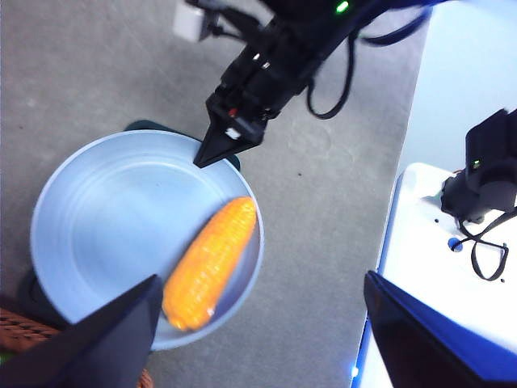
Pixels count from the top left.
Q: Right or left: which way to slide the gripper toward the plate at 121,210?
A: left
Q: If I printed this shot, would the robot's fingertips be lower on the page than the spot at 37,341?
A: nope
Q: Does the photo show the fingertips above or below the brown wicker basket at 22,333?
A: above
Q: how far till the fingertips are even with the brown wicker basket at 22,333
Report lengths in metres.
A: 0.158 metres
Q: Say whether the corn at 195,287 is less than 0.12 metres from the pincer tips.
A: nope
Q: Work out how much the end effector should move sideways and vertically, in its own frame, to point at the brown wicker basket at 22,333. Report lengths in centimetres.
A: left 21.7 centimetres and down 15.9 centimetres
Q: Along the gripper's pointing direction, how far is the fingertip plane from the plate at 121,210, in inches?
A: 9.3 inches
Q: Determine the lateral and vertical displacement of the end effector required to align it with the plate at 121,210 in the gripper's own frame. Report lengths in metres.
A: left 0.144 metres and down 0.073 metres
